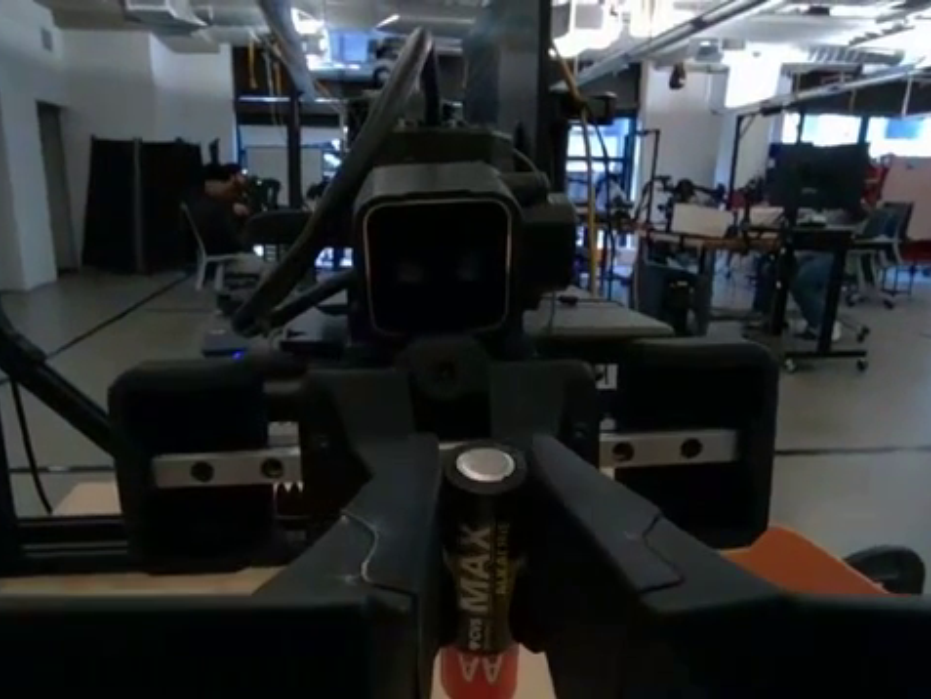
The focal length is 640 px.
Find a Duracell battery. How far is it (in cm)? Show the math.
Position in the image: (488, 469)
Opposite edges: (473, 653), (486, 444)
Apparent span = √((486 − 473)² + (653 − 444)²) = 209 px
True span ≈ 3.3 cm
Distance = focal length × true span / apparent span = 640 × 3.3 / 209 = 10.1 cm
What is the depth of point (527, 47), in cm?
94.8
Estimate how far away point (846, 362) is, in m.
4.404
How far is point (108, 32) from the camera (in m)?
5.459
